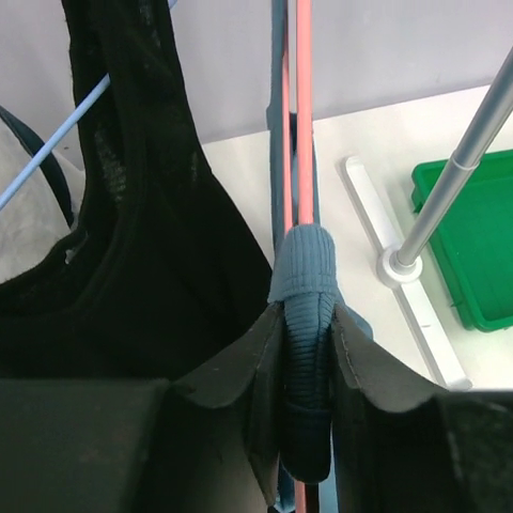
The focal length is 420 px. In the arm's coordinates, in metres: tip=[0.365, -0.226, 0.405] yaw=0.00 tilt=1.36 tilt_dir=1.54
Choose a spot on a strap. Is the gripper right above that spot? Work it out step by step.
Strap: at (302, 267)
Where the gripper would land: (305, 310)
Gap right in the image ~ -0.003 m
Gap up in the image ~ 0.007 m
Image right, in the arm's axes = (cos(yaw), sin(yaw)) = (cos(0.00), sin(0.00)) = (1.000, 0.000)
Image up, in the arm's axes = (-sin(yaw), cos(yaw)) = (0.000, 1.000)
Move = gap right * image right + gap up * image up = -0.003 * (1.000, 0.000) + 0.007 * (0.000, 1.000) = (-0.003, 0.007) m
New position = tip + move = (0.365, -0.226) + (-0.003, 0.007) = (0.362, -0.219) m
Length of the move = sqrt((-0.003)**2 + 0.007**2) = 0.008 m
Lined up (within 0.02 m)? 0.008 < 0.02, so yes
